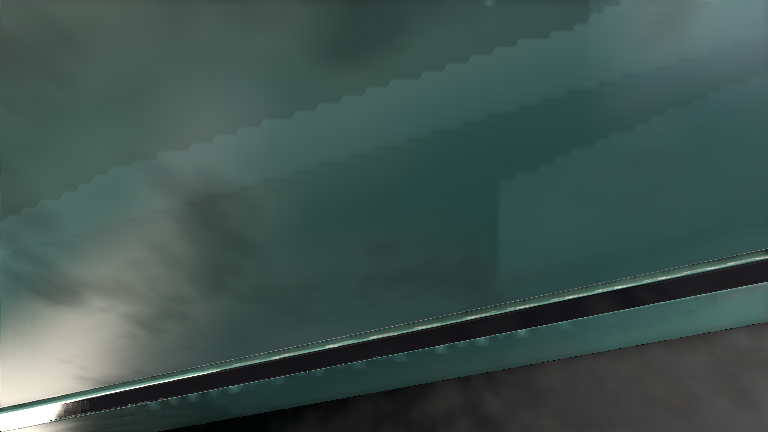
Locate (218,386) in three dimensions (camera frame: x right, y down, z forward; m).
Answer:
(-0.133, 0.137, 0.234)

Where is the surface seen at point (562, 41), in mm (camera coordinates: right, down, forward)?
(61, -60, 100)

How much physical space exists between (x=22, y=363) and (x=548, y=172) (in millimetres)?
357

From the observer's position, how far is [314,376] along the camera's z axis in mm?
235

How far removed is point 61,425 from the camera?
0.27 meters

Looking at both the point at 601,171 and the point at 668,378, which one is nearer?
the point at 601,171

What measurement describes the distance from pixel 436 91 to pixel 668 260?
0.596 ft

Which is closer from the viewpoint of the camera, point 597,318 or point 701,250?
point 701,250

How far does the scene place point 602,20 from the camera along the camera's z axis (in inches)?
3.82

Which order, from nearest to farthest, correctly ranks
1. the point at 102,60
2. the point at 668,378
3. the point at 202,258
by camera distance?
the point at 102,60, the point at 202,258, the point at 668,378

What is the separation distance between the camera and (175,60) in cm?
9.7

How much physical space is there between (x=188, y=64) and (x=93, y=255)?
0.387 feet

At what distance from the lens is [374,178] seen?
12.9cm

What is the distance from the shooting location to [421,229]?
0.15 meters

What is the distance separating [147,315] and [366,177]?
0.17 meters

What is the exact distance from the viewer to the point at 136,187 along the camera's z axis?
12.5 centimetres

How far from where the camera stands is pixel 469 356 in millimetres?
230

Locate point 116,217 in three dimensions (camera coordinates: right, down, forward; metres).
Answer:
(-0.123, 0.001, 0.134)

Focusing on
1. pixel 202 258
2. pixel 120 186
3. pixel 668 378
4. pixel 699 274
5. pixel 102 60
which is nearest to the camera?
pixel 102 60

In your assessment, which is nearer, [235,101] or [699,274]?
[235,101]

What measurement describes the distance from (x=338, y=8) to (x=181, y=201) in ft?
0.34

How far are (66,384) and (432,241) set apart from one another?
30.4 cm

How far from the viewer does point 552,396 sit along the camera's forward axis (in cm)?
22.3
